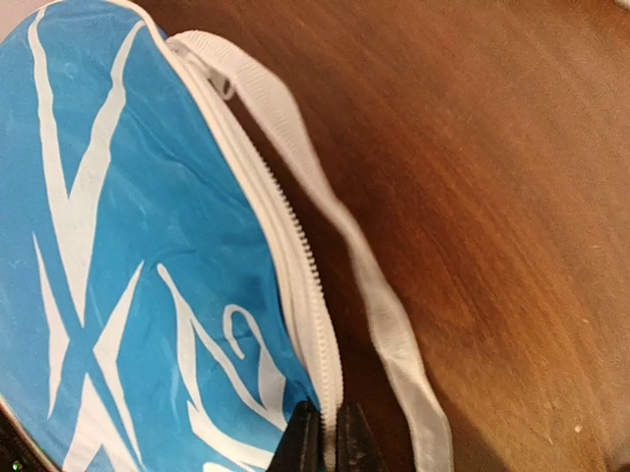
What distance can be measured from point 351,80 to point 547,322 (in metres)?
0.152

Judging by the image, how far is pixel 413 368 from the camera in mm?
140

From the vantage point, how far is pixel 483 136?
137 millimetres

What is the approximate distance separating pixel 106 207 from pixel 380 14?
162 millimetres

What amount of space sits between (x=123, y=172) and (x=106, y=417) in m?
0.129

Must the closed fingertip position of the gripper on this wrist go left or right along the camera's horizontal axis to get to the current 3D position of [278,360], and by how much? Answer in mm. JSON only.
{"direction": "left", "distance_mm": 20}

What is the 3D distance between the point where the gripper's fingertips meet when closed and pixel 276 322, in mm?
47

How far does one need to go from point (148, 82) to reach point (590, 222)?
23.4 cm

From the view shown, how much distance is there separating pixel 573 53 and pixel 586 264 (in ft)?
0.407

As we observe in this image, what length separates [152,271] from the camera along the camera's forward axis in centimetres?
13.3

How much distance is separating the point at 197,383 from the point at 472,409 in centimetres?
13.2

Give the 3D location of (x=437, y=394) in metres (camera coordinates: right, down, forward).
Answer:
(0.054, 0.071, 0.140)

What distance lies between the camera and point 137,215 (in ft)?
0.431

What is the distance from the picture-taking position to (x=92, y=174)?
0.131 metres

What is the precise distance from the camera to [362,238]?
5.46 inches

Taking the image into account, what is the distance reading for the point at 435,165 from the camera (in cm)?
13.8

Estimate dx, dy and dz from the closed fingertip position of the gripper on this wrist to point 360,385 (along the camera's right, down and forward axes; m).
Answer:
(0.016, 0.010, 0.047)

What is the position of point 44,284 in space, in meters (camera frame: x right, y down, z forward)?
(-0.149, 0.021, 0.133)

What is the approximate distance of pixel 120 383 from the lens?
136mm

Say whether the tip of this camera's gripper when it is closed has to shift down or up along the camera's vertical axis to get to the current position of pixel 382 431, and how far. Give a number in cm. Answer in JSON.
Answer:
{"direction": "down", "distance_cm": 3.5}

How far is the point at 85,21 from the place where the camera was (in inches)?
5.02

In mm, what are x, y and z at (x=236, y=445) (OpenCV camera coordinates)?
(-41, 94, 134)
